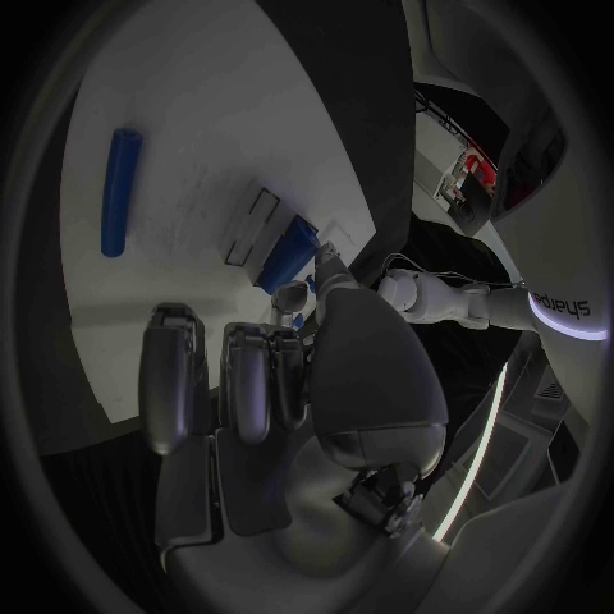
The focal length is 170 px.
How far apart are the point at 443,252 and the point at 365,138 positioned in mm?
1343

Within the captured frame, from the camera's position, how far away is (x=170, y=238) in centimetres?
9.2

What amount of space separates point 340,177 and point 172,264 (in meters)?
0.170

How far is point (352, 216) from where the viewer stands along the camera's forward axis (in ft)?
0.751

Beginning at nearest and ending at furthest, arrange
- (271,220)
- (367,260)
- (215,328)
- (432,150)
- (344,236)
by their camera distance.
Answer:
(271,220)
(215,328)
(344,236)
(367,260)
(432,150)

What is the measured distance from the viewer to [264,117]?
0.262ft

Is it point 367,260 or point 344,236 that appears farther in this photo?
point 367,260

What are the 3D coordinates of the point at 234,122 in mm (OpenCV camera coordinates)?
(-39, -84, 72)

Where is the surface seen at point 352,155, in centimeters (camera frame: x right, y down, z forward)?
(5.1, -12.5, 14.8)

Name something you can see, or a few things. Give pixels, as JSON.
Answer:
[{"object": "white arm casing", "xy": [408, 294]}]

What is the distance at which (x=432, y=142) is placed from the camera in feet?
3.302

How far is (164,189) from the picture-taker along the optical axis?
7.1 centimetres

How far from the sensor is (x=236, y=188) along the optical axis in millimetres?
103

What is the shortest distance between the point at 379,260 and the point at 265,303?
0.416 m

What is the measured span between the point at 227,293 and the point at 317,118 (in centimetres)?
15.3

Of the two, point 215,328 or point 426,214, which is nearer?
point 215,328

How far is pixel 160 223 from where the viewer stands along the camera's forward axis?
81mm

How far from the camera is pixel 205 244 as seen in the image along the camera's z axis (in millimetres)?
116
